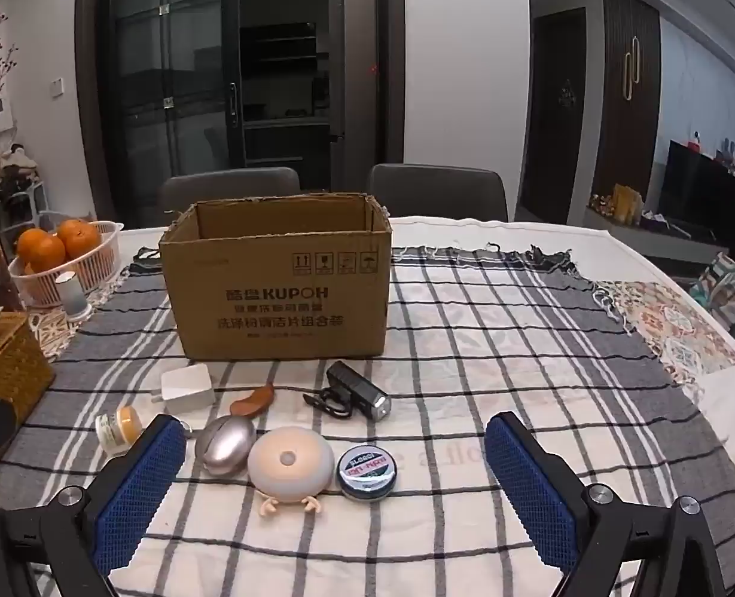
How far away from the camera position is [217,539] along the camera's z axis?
0.722 ft

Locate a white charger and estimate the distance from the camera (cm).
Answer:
(188, 387), 33.0 cm

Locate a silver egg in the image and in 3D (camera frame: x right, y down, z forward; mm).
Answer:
[223,447], at (-117, 124, 272)

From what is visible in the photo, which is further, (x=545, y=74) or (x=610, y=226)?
(x=545, y=74)

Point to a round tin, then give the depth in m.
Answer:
[367,471], 0.270 m

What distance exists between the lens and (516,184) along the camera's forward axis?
1657mm

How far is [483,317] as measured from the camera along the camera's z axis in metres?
0.501

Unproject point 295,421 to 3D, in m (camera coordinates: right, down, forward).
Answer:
(-0.068, 0.118, 0.334)

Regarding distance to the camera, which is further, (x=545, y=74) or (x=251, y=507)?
(x=545, y=74)

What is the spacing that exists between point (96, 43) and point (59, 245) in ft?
5.191

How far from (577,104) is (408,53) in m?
2.097

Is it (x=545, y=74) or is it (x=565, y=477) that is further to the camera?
(x=545, y=74)

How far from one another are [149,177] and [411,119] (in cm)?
132.2

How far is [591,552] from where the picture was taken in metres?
0.048

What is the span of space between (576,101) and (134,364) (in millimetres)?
3463

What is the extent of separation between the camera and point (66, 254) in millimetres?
479

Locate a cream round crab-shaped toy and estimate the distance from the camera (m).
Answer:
(290, 465), 0.257 m

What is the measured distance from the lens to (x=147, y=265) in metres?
0.610

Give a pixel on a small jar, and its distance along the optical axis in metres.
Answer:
(119, 426), 0.260 metres

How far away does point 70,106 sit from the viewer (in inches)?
46.93

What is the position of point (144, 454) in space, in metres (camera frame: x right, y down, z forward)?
(-0.057, 0.040, 0.076)

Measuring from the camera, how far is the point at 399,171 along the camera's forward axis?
2.893 feet

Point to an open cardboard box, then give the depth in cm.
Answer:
(277, 288), 35.5 cm
